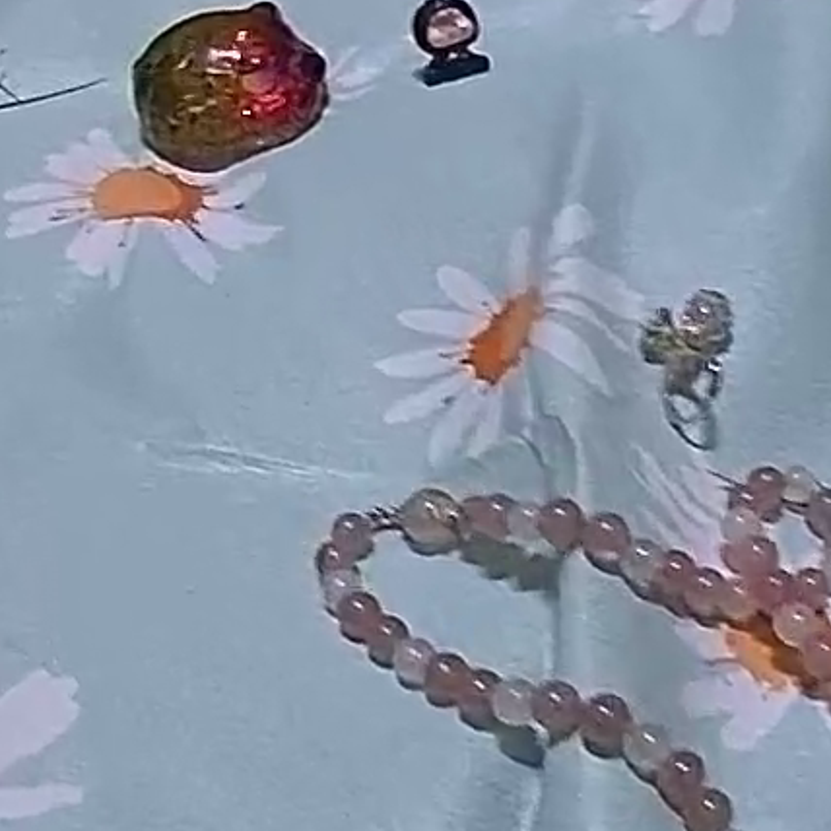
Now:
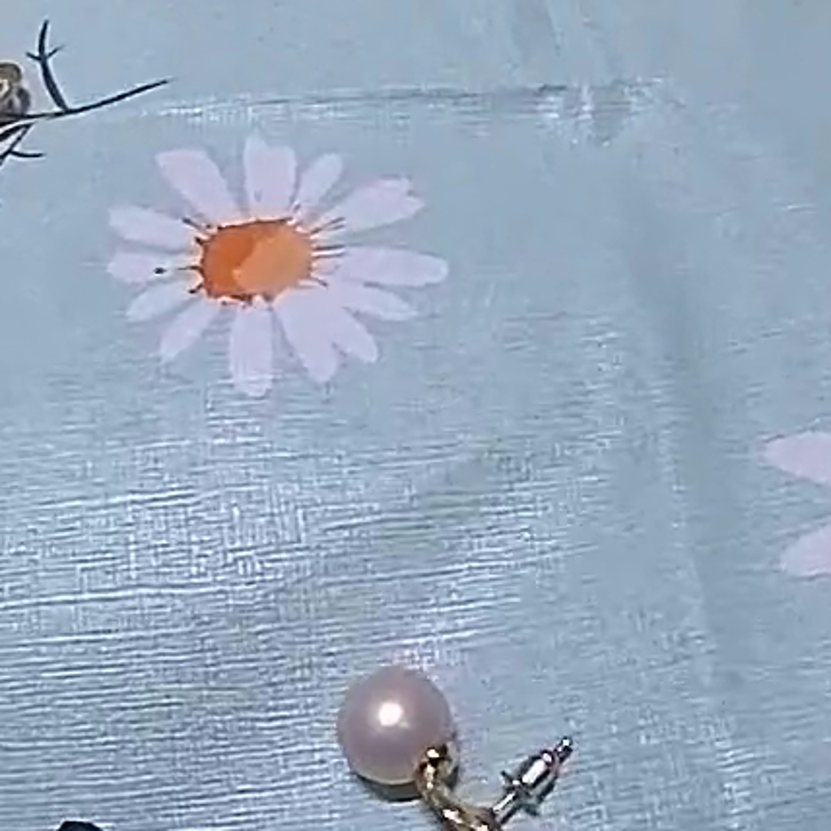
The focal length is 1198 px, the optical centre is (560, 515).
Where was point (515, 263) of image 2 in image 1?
out of view
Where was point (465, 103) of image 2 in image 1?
out of view
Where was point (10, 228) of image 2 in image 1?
out of view
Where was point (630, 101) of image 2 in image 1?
out of view
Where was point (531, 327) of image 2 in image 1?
out of view
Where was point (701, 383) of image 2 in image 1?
out of view
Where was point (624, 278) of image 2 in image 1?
out of view
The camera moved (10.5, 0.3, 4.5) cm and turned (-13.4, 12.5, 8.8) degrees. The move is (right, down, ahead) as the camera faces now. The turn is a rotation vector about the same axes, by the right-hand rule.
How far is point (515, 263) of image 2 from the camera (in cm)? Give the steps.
Match in image 1: out of view, so can't triangulate
Depth ~ 14.5 cm
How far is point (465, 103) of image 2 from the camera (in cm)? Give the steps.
Match in image 1: out of view, so can't triangulate
Depth ~ 15.8 cm
